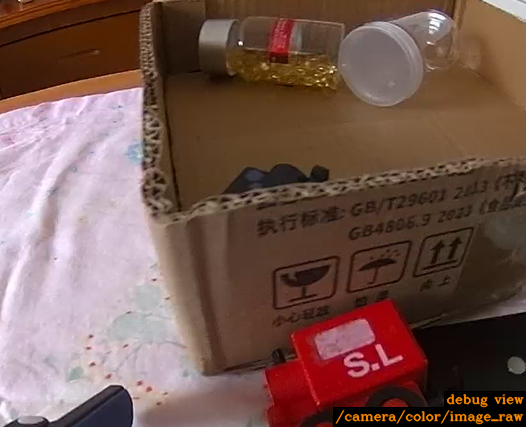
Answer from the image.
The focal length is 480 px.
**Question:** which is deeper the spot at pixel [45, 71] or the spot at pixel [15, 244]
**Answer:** spot at pixel [45, 71]

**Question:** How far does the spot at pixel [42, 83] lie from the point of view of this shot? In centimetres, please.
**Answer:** 96.4

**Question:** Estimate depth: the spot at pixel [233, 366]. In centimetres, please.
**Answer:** 15.9

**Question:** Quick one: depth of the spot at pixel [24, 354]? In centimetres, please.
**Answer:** 16.9

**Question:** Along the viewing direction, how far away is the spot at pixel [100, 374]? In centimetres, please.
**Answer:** 16.2

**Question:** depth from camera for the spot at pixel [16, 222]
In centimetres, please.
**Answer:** 23.2

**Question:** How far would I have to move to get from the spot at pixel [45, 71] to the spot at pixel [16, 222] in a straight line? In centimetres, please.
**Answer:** 86.2

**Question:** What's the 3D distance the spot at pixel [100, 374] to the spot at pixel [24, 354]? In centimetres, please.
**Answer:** 3.7

